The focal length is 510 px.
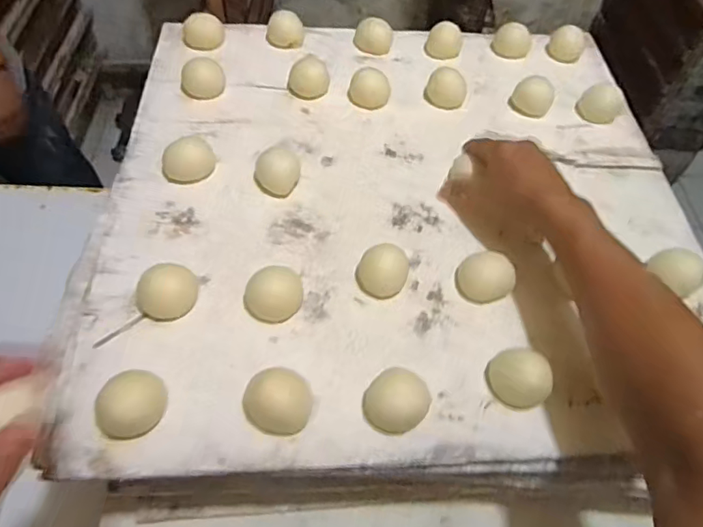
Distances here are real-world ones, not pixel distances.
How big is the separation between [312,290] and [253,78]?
305 millimetres

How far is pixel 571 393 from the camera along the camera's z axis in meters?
0.41

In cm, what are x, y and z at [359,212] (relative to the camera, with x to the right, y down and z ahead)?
(0.9, -4.8, 50.7)

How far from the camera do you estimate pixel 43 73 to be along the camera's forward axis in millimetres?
1702

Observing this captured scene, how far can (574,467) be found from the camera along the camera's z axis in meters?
0.38

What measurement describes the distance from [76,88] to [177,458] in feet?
6.03

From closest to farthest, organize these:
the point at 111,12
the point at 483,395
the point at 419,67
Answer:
the point at 483,395 < the point at 419,67 < the point at 111,12

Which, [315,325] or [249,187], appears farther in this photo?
[249,187]

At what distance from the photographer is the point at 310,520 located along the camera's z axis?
0.45 meters

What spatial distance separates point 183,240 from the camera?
0.48 m

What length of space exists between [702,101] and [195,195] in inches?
69.44

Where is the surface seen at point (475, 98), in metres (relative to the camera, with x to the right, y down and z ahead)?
(0.150, -0.196, 0.625)

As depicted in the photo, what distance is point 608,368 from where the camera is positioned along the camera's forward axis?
33.4 cm

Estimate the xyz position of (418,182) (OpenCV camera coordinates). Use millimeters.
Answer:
(71, -82, 541)

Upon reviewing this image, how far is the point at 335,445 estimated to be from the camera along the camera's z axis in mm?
371

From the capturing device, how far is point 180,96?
1.926ft

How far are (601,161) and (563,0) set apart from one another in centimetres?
161.7

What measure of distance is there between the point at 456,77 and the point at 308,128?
0.601 ft

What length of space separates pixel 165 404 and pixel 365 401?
0.15m

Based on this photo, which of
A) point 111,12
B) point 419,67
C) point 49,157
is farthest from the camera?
point 111,12

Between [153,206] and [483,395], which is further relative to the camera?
[153,206]

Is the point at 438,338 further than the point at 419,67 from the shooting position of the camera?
No

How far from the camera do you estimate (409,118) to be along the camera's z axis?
598 mm
